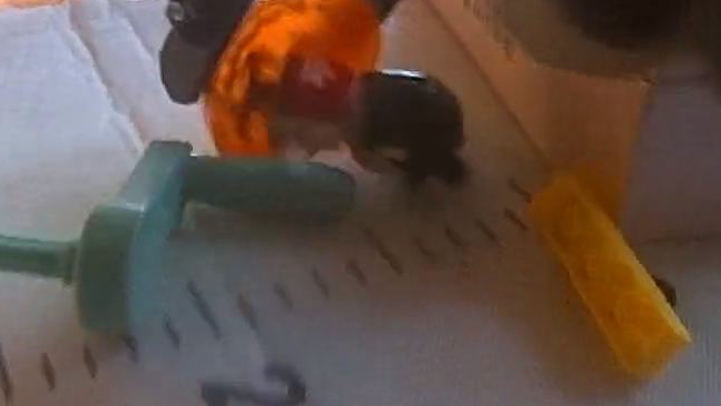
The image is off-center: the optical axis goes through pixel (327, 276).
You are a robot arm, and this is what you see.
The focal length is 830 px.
Compute the position of the teal peg toy relative to the camera in meters. Axis convention: x right, y up, z backward.
Answer:
[-0.045, -0.003, -0.175]
